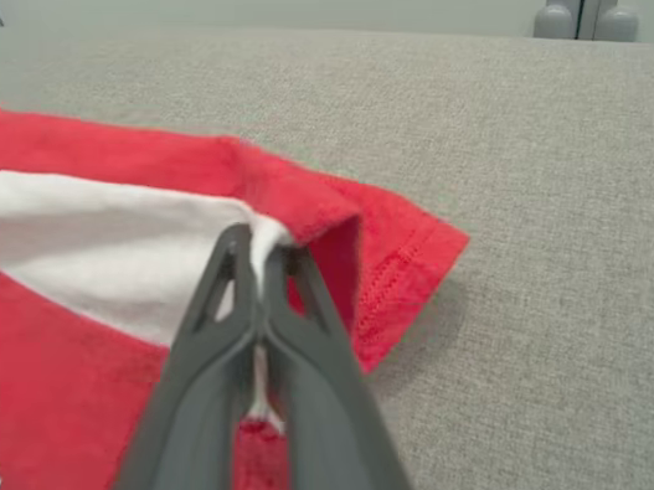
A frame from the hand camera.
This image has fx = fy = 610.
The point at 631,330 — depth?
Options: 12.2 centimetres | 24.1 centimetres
24.1 centimetres
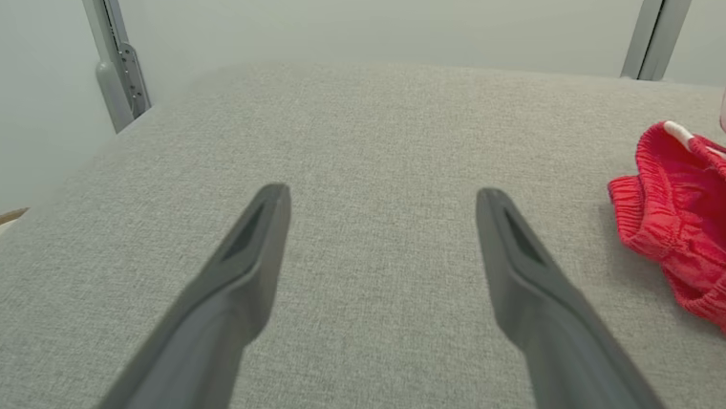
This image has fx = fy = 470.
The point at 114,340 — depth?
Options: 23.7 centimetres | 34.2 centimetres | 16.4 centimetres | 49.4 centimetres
23.7 centimetres
